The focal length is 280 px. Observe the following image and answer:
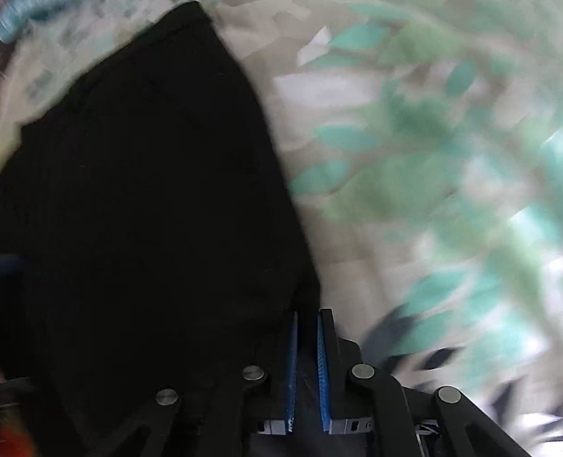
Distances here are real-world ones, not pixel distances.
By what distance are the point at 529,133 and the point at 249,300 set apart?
18.9 cm

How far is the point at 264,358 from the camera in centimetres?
8.3

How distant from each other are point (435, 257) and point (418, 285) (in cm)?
1.6

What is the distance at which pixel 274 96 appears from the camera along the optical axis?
14.7 centimetres

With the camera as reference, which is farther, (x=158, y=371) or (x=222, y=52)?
(x=222, y=52)

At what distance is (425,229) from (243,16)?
187mm

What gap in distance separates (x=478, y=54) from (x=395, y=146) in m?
0.098

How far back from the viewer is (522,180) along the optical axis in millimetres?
110

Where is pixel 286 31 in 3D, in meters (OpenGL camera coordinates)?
(0.000, 0.129, -0.150)

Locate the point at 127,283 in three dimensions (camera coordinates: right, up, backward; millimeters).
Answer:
(-87, -30, -138)

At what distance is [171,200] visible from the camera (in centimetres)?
14.2

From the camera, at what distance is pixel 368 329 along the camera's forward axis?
12.6 cm

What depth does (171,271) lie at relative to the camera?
137 mm

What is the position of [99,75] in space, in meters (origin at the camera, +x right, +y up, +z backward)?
(-0.145, 0.122, -0.160)

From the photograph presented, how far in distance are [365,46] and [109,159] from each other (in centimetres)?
17.0

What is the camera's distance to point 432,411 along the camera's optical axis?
5.5cm

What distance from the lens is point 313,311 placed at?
0.127 meters

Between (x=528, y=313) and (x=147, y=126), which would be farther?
(x=147, y=126)

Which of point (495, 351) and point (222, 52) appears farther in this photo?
point (222, 52)

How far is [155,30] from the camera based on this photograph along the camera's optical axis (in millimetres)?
162

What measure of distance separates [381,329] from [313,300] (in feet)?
0.122
